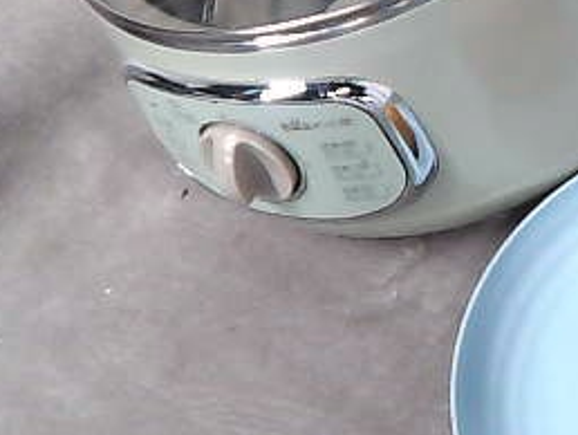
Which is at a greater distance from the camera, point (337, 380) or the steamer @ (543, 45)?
Farther: point (337, 380)

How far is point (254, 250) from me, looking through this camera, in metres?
It's about 0.457m away.

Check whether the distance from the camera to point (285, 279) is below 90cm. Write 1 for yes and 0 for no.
1

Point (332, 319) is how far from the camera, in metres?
Point (332, 319) sits about 0.420m away.

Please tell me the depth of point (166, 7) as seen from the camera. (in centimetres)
41.8cm or so.

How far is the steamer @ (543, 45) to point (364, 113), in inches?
Roughly 2.4in.

